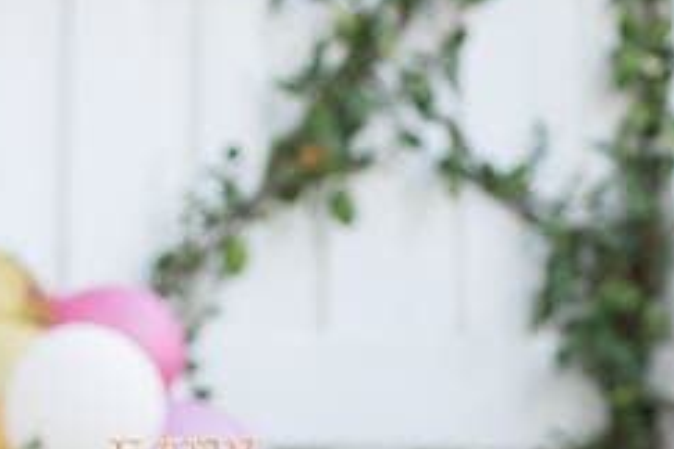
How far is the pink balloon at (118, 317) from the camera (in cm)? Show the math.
Opposite edges: (55, 298), (185, 368)
True size ≈ 21.1 cm
Size in the image = √((185 - 55)² + (368 - 298)²) = 148 px
Focal length ≈ 3110 px
Depth = focal length × true size / size in the image = 3110 × 21.1 / 148 = 443.4 cm
